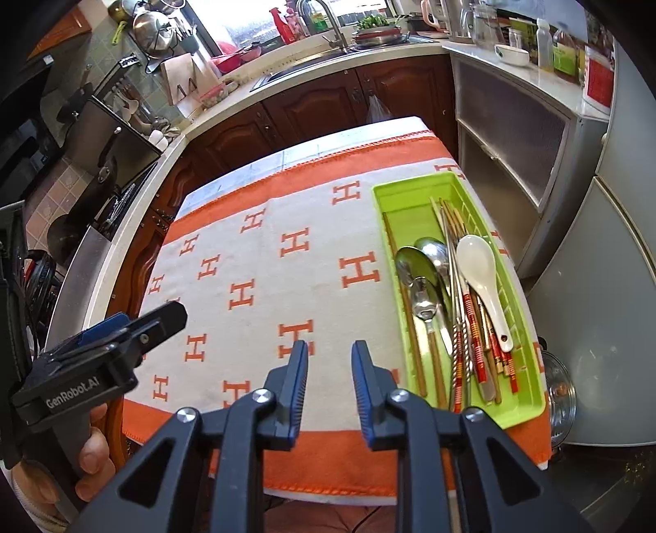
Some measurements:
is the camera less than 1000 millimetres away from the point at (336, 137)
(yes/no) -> Yes
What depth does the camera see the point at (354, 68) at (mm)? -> Looks like 647 millimetres.
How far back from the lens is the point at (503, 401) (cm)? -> Roughly 17.8 centimetres.
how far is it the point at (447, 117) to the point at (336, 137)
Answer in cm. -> About 69.6 centimetres.
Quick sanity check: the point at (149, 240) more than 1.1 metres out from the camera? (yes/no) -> No
